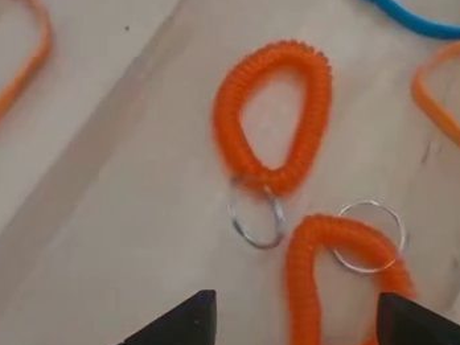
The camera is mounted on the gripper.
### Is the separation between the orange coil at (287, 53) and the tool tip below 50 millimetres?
No

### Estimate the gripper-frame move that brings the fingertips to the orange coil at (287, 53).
Left by 3 millimetres, up by 62 millimetres, forward by 74 millimetres

